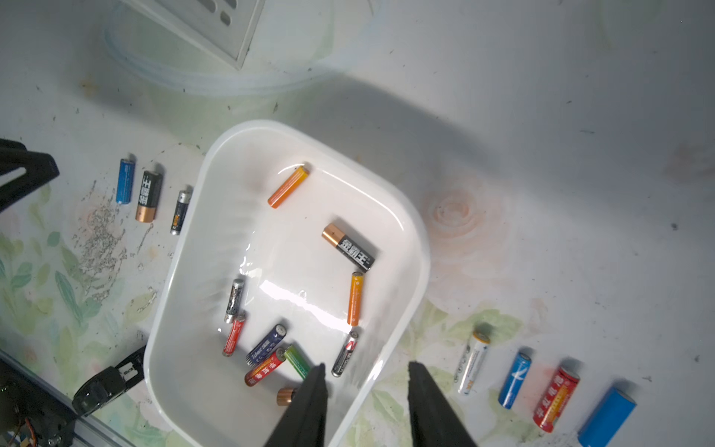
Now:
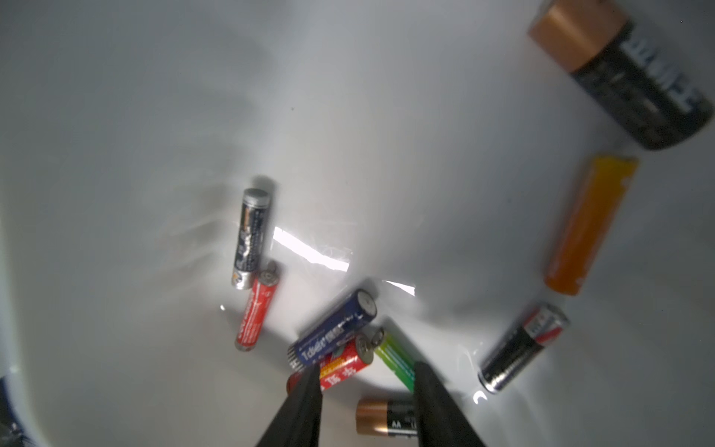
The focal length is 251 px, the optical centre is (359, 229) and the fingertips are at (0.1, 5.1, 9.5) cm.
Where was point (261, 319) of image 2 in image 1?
[236, 339]
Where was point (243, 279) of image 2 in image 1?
[229, 318]
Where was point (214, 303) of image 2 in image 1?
[215, 329]
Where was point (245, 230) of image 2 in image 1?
[232, 296]
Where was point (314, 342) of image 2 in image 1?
[257, 350]
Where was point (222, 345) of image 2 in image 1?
[215, 353]
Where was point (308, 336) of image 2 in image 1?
[255, 348]
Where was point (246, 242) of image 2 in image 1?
[232, 301]
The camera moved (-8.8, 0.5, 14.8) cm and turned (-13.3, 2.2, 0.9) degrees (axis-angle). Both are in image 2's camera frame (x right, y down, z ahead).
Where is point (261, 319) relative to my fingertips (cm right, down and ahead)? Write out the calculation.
Match in image 1: (236, 339)
Lens distortion: small, but non-square pixels can throw off triangulation
Estimated depth ≈ 12.1 cm
Right of the camera ≈ -4.7 cm
Down from the camera ≈ 4.1 cm
Offset = (right, down, depth) - fingertips = (-4.7, 4.1, 12.1) - (0.1, 5.1, 9.5) = (-4.8, -1.0, 2.6) cm
Between the fingers? no
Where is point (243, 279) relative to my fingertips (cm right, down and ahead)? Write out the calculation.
Match in image 1: (229, 318)
Lens distortion: small, but non-square pixels can throw off triangulation
Estimated depth ≈ 11.3 cm
Right of the camera ≈ -5.2 cm
Down from the camera ≈ 2.1 cm
Offset = (right, down, depth) - fingertips = (-5.2, 2.1, 11.3) - (0.1, 5.1, 9.5) = (-5.3, -3.0, 1.8) cm
Between the fingers? no
